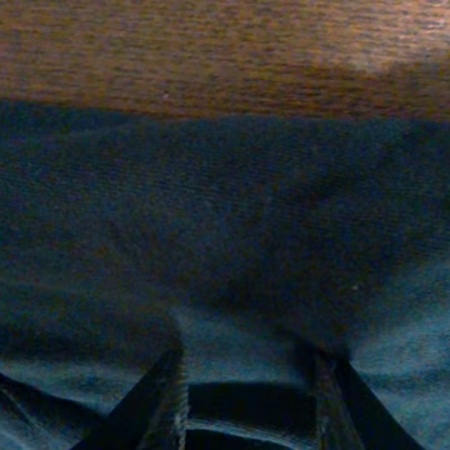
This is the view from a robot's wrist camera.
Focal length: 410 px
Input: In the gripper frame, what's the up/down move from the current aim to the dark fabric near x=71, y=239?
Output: 3.1 cm up
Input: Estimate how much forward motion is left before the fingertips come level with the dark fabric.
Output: 0.7 cm
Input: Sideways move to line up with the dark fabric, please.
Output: 3.7 cm to the left
